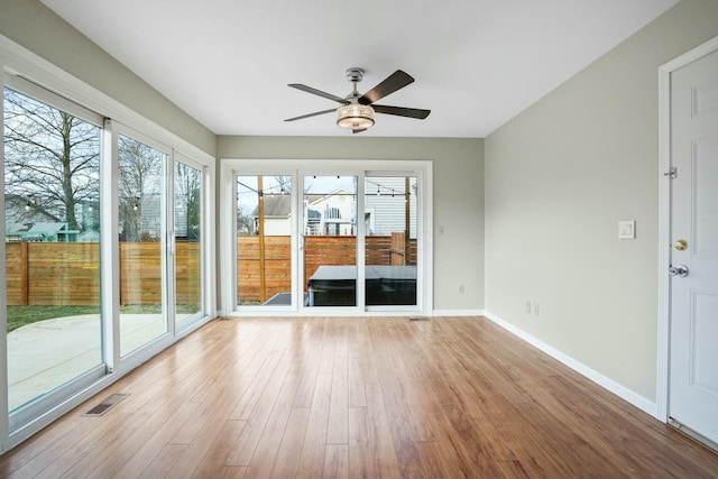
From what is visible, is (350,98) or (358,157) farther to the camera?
(358,157)

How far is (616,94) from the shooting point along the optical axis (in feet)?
8.03

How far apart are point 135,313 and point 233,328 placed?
1295mm

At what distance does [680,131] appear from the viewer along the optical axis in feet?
6.49

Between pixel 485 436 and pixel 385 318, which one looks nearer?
pixel 485 436

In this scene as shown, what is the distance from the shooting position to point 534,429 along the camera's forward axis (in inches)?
78.1

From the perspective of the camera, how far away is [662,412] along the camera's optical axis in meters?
2.08

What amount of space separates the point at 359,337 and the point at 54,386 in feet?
8.38

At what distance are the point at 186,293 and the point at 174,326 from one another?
0.51m

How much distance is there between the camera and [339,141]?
4648mm

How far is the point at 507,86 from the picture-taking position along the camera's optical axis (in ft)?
10.2

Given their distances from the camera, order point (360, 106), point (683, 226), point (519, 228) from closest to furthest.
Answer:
point (683, 226)
point (360, 106)
point (519, 228)

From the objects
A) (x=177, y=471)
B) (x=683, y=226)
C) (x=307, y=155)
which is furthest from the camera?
(x=307, y=155)

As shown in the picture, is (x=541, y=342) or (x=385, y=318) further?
(x=385, y=318)

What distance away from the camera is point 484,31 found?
7.41 feet

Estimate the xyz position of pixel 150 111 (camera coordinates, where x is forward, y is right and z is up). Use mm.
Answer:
(3100, -1922, 1181)

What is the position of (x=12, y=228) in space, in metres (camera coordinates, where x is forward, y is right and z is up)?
(1.94, -2.00, 0.06)

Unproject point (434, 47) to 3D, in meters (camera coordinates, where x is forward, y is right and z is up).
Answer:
(2.45, 0.55, 1.40)

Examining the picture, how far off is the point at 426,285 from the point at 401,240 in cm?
73

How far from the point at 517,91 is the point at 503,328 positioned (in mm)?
2685

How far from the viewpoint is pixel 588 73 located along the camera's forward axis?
8.89 feet

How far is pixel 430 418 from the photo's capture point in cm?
209

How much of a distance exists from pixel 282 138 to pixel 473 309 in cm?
360
